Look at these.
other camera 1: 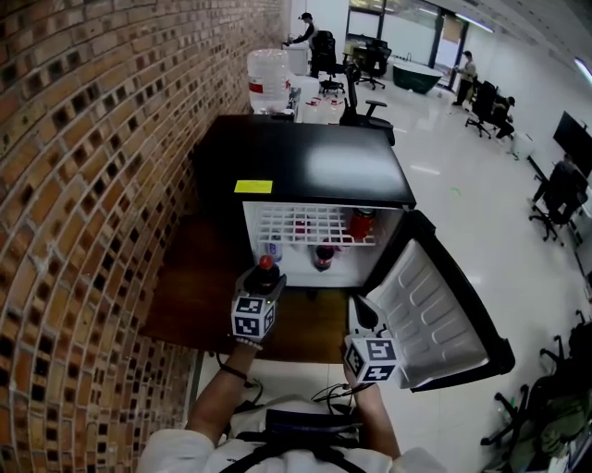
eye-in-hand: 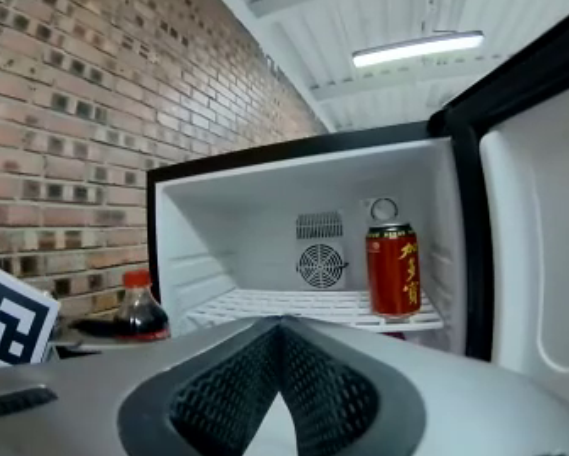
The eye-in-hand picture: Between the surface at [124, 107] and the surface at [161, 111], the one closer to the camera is the surface at [124, 107].
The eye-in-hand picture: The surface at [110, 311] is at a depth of 651 mm.
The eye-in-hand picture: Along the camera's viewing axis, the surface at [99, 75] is 578 mm out.
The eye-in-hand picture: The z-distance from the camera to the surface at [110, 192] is 660 mm.
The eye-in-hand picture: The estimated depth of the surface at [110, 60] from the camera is 601 mm.
